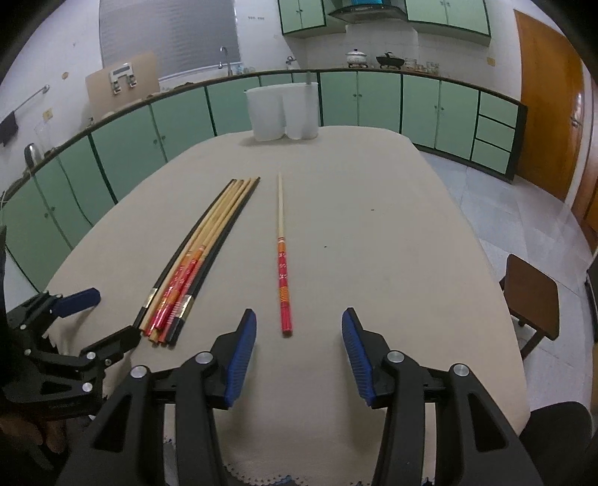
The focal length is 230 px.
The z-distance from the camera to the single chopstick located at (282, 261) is 17.9 cm.
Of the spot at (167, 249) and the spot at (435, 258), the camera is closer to the spot at (435, 258).
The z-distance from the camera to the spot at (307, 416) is 9.8 cm.
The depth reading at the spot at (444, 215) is 21.2 cm.
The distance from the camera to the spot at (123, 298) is 16.7 cm.
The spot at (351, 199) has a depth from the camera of 24.4 cm.
